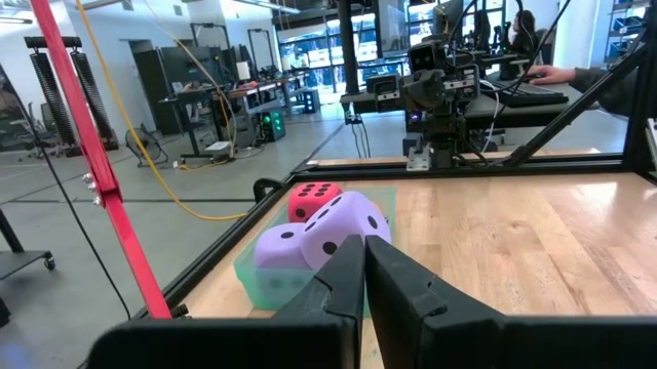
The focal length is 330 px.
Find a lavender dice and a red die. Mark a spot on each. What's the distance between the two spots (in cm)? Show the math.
Lavender dice: at (344, 217), depth ≈ 35.3 cm
Red die: at (313, 197), depth ≈ 53.4 cm
Gap across the image ≈ 4.5 cm
Depth gap = 53.4 - 35.3 = 18.1 cm
Total distance = sqrt(gap across the image^2 + depth gap^2) = sqrt(4.5^2 + 18.1^2) = 18.7 cm
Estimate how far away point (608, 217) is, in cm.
51.6
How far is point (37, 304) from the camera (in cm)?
186.6
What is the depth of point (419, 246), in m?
0.514
